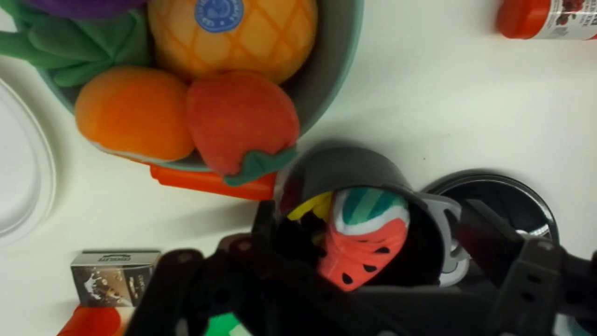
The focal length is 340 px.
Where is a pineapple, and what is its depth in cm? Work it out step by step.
Location: (238, 46)
Edges: (155, 42), (314, 42)
Apparent size = 314 - 155 = 159 px
True size ~ 8.5 cm
Depth = focal length * true size / apparent size = 340 * 8.5 / 159 = 18.2 cm
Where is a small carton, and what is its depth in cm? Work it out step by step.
Location: (114, 282)
Edges: (115, 249), (115, 307)
Apparent size = 307 - 249 = 58 px
True size ~ 5.3 cm
Depth = focal length * true size / apparent size = 340 * 5.3 / 58 = 31.1 cm
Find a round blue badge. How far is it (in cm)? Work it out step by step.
Location: (219, 14)
Edges: (194, 16), (242, 16)
Apparent size = 242 - 194 = 48 px
True size ~ 2.3 cm
Depth = focal length * true size / apparent size = 340 * 2.3 / 48 = 16.3 cm
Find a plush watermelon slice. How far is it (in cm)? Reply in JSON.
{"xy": [368, 237], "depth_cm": 20.7}
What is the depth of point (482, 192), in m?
0.277
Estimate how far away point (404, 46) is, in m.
0.249
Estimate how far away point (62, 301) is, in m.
0.341
